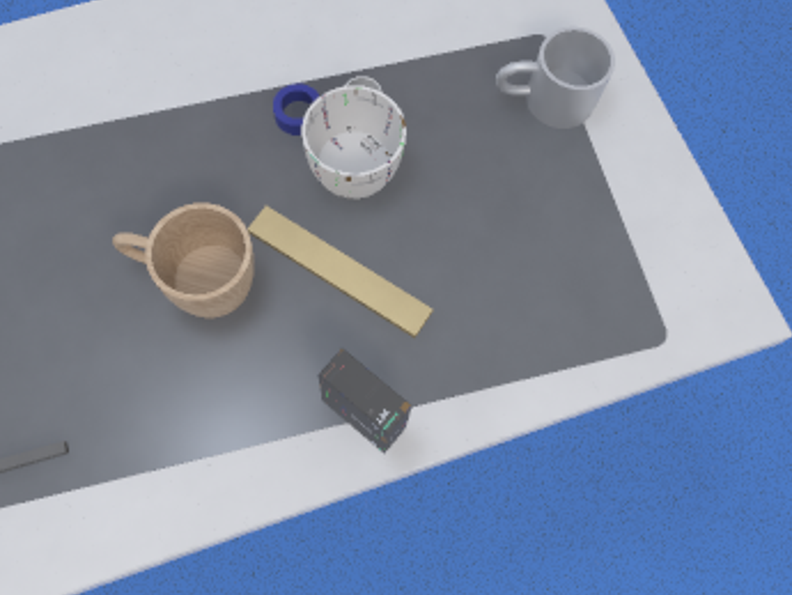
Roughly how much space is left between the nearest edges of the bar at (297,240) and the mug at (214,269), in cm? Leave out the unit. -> 1.9
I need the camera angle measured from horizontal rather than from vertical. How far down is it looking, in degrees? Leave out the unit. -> 70
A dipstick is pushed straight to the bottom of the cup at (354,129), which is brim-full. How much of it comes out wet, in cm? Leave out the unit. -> 6.1
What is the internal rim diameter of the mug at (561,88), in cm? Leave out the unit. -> 6.2
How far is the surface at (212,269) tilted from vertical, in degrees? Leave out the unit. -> 90
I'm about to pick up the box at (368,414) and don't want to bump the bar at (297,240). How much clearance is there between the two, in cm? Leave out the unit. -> 6.4
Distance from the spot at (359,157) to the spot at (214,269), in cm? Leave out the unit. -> 17.6
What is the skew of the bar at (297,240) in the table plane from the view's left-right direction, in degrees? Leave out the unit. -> 33
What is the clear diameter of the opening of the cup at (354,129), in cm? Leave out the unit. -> 8.7
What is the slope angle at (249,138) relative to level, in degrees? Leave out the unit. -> 0
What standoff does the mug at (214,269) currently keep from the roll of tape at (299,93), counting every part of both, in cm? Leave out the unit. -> 12.7
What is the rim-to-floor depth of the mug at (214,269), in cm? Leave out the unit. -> 6.5
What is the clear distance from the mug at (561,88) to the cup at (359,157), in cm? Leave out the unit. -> 10.9
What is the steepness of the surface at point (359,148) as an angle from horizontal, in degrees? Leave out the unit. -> 0
